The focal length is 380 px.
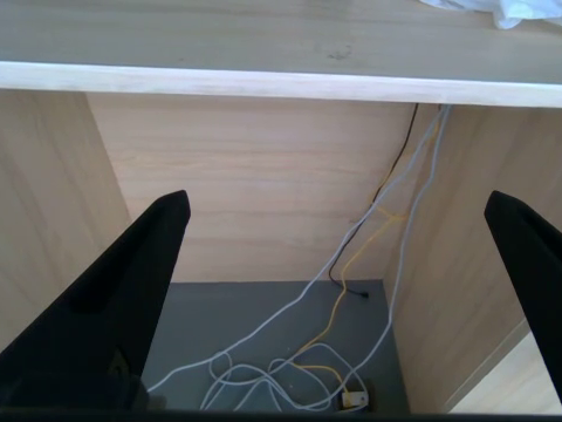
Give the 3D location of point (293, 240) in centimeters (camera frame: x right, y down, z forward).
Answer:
(3.7, 8.9, 110.4)

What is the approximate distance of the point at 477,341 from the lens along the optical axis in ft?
2.191

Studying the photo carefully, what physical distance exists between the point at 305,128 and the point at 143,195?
0.435m

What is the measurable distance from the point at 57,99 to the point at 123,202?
12.43 inches

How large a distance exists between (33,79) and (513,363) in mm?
734

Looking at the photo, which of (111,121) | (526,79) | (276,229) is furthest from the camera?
(276,229)

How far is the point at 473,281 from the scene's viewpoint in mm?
676

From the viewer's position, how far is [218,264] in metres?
1.177

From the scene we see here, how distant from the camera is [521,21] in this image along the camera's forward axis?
0.336 m

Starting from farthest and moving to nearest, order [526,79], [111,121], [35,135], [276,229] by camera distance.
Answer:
[276,229]
[111,121]
[35,135]
[526,79]

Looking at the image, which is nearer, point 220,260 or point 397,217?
point 397,217

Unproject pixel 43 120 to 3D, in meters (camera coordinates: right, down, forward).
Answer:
(-0.384, -0.147, 0.658)

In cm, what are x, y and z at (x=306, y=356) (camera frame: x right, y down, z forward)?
(7.2, 41.4, 107.1)

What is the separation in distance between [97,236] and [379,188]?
2.145ft

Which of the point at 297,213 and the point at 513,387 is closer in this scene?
the point at 513,387

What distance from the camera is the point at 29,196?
62.8 centimetres

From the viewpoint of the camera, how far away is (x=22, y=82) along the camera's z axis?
272mm

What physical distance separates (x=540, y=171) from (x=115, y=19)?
53.8 centimetres

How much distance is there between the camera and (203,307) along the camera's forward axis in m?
1.162

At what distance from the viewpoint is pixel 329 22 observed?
1.026ft

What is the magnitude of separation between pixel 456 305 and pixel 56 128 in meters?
0.811

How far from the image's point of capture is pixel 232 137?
2.812ft

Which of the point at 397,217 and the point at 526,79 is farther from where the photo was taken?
the point at 397,217
